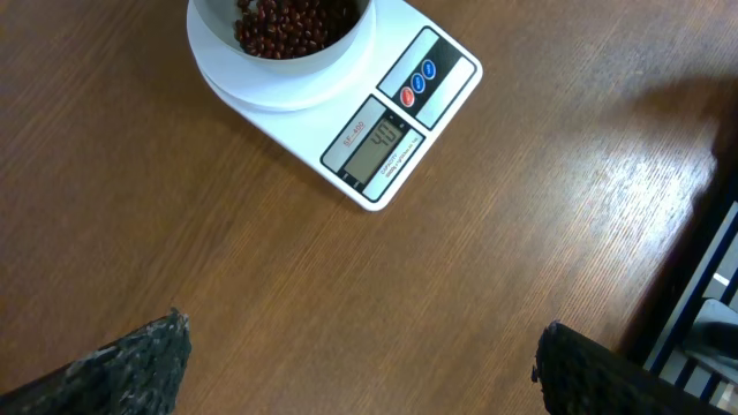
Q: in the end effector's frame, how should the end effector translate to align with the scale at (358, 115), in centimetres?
left by 0.9 cm, up by 0.9 cm
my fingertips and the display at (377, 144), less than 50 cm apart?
yep
